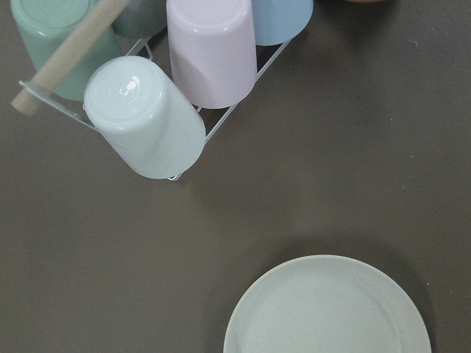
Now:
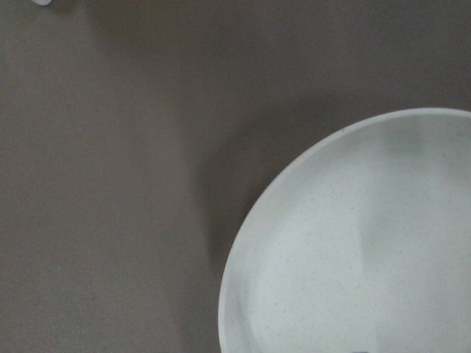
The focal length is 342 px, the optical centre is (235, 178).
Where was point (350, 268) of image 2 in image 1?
[298, 331]
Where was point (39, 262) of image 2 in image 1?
[144, 296]
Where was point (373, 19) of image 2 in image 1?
[323, 204]
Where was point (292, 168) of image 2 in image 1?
[270, 272]
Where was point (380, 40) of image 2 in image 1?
[326, 215]
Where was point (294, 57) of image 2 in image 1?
[282, 217]
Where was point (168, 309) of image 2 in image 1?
[200, 335]
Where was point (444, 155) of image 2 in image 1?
[353, 279]
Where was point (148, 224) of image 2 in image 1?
[198, 287]
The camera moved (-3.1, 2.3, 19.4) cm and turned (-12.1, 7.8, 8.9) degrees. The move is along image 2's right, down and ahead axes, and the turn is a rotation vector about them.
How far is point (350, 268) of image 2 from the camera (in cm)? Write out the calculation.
In image 1: (298, 331)
Lens distortion: small
Without the rotation = (298, 331) rotated by (12.1, -7.8, -8.9) degrees = (264, 242)
Shift in x = 264 - 350 = -86 px
Pixels from centre = 264 - 235 = 29 px
Depth = (focal length * move right - pixels from centre * move ahead) / shift = (342 * (-3.1) - 29 * 19.4) / (-86) = (-1060.2 - 562.6) / (-86) = -1622.8 / (-86) = 18.9 cm
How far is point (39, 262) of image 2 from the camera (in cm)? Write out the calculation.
In image 1: (144, 296)
Lens distortion: small
Without the rotation = (144, 296) rotated by (12.1, -7.8, -8.9) degrees = (112, 239)
Shift in x = 112 - 39 = 73 px
Pixels from centre = 112 - 235 = -123 px
Depth = (focal length * move right - pixels from centre * move ahead) / shift = (342 * (-3.1) - (-123) * 19.4) / 73 = (-1060.2 - (-2386.2)) / 73 = 1326 / 73 = 18.2 cm
